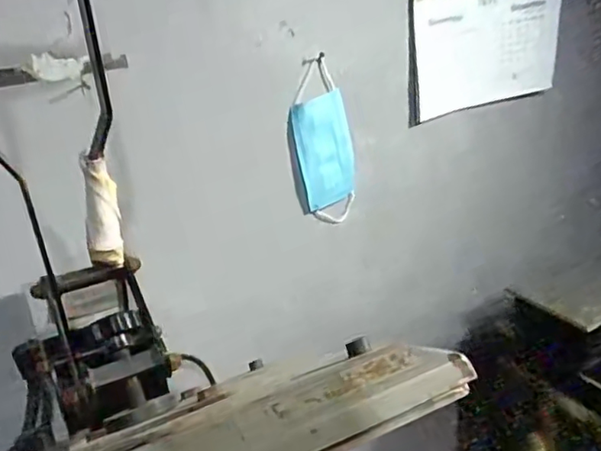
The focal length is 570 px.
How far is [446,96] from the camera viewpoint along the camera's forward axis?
98.9 centimetres

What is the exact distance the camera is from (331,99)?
87.4 centimetres

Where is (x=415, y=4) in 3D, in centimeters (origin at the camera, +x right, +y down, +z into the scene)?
(17.6, -34.1, 91.5)

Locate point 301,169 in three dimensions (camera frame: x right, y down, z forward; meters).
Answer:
(0.000, -0.087, 0.896)

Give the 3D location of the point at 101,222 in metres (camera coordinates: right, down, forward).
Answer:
(-0.186, -0.003, 0.524)

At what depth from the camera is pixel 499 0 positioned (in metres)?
0.983

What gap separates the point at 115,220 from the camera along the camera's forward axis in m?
0.540

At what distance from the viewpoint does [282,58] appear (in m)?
0.855

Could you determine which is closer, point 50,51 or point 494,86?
point 50,51

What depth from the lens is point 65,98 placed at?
697 mm

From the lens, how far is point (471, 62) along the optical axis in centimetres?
100.9

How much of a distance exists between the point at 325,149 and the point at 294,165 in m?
0.055

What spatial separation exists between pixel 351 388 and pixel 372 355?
0.036 m

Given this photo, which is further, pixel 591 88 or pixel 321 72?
pixel 591 88

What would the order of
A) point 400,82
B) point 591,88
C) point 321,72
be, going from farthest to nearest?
point 591,88 > point 400,82 > point 321,72

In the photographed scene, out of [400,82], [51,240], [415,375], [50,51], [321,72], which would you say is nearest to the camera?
[415,375]

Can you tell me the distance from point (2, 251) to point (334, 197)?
50.2 centimetres

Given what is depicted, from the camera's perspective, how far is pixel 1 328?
77.9cm

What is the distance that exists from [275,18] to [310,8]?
2.26 inches

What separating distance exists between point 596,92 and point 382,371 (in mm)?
995

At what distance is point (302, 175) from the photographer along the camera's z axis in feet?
2.957

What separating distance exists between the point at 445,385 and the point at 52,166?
58.5cm

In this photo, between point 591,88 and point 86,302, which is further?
point 591,88
